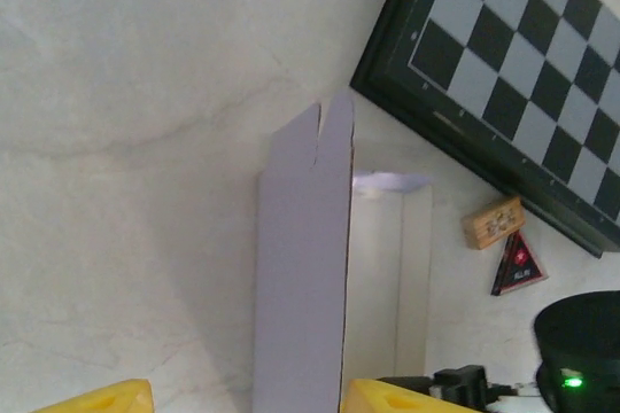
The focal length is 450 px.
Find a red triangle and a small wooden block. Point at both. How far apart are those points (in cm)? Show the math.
Red triangle: at (517, 267), depth ≈ 42.5 cm
Small wooden block: at (494, 224), depth ≈ 40.1 cm
Difference in the image plane ≈ 5.4 cm
Depth difference = 42.5 - 40.1 = 2.4 cm
Distance = √(difference in the image plane² + depth difference²) = √(5.4² + 2.4²) = 5.9 cm
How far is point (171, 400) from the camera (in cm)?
31.8
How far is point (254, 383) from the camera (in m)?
0.330
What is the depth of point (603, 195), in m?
0.413
